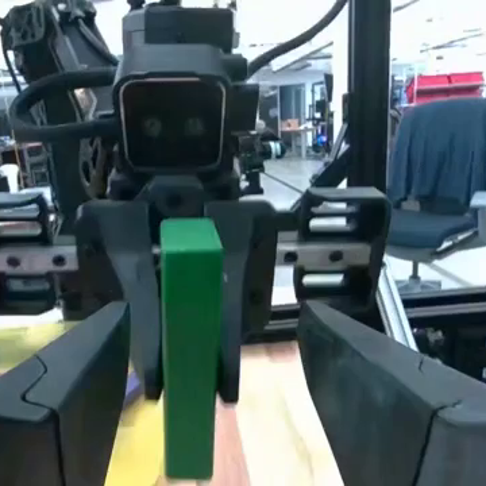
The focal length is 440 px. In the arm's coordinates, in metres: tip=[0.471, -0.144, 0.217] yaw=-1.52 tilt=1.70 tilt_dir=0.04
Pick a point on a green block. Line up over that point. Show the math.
Green block: at (193, 257)
Going straight down, the gripper lands at: (220, 323)
Error right in the image ≈ -0.006 m
Error up in the image ≈ 0.000 m
Image right, in the arm's axes = (cos(yaw), sin(yaw)) = (cos(-1.52), sin(-1.52)) = (0.051, -0.999)
Image up, in the arm's axes = (-sin(yaw), cos(yaw)) = (0.999, 0.051)
Move = error right * image right + error up * image up = -0.006 * (0.051, -0.999) + 0.000 * (0.999, 0.051) = (0.000, 0.006) m
Goal = tip + move = (0.471, -0.144) + (0.000, 0.006) = (0.471, -0.138) m
Length of the move = sqrt(0.000^2 + 0.006^2) = 0.006 m
Lined up to begin with (within 0.02 m)? 0.006 < 0.02, so yes
